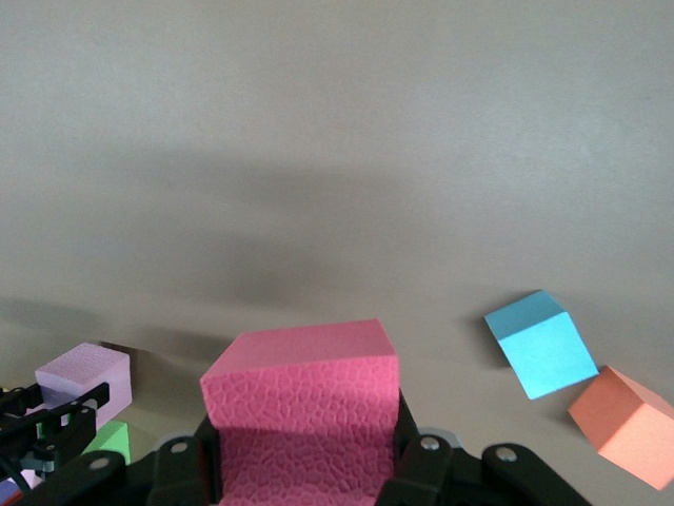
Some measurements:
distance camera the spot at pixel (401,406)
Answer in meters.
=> ~0.137 meters.
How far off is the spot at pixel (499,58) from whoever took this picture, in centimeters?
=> ~33.8 centimeters.
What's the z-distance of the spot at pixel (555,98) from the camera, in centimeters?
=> ~33.8 centimeters.
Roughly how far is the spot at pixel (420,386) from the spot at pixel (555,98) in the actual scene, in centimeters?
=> ~29.2 centimeters.
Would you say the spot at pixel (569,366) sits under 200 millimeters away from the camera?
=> No.
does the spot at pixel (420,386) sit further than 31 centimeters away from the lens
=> Yes.
